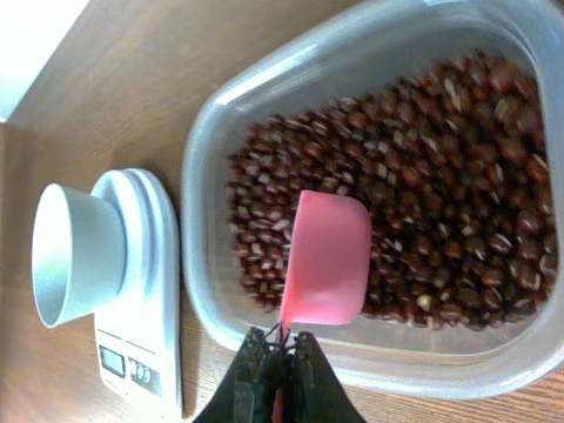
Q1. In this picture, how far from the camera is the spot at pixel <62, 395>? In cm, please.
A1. 56.1 cm

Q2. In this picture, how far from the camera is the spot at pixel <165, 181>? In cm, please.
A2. 36.4 cm

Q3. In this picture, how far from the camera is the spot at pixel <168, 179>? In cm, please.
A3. 35.8 cm

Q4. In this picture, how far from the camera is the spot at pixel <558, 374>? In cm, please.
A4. 13.8 cm

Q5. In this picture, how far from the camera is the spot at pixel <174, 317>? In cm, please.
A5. 31.8 cm

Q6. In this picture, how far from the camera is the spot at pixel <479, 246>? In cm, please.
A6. 12.4 cm

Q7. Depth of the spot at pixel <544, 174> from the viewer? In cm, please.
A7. 10.9 cm

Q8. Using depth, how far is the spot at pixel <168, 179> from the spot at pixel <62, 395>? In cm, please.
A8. 42.2 cm

